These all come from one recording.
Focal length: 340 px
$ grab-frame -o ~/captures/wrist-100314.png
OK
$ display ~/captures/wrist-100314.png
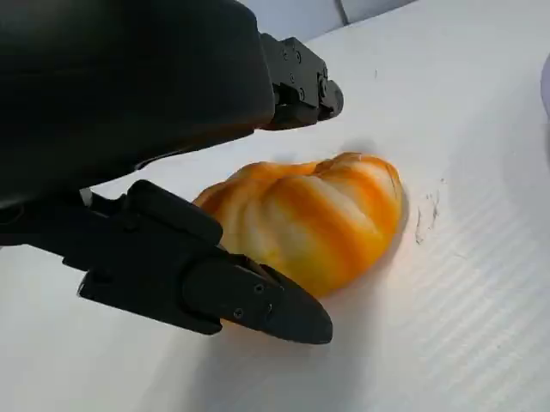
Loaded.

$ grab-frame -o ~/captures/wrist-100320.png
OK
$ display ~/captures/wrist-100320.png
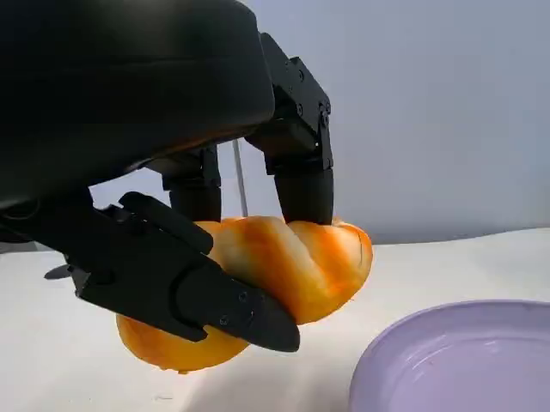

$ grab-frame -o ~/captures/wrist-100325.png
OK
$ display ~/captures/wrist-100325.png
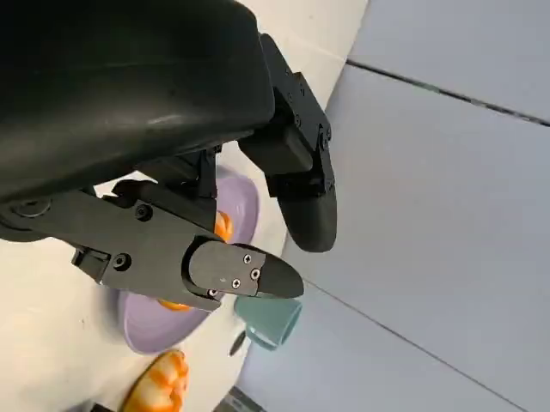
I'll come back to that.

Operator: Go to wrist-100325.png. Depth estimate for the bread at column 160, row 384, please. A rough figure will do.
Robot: 38 centimetres
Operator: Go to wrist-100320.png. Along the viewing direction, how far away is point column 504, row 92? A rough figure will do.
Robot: 38 centimetres
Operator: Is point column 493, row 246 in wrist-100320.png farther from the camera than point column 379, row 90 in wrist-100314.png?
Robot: yes
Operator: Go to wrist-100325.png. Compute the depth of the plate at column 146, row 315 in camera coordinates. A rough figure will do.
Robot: 34 centimetres
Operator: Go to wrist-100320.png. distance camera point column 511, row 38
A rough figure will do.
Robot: 36 centimetres
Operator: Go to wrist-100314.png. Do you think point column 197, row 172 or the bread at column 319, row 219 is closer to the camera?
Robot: the bread at column 319, row 219
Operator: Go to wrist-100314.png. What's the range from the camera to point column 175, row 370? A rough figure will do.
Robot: 15 centimetres
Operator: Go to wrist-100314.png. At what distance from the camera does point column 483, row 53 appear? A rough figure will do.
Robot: 22 centimetres
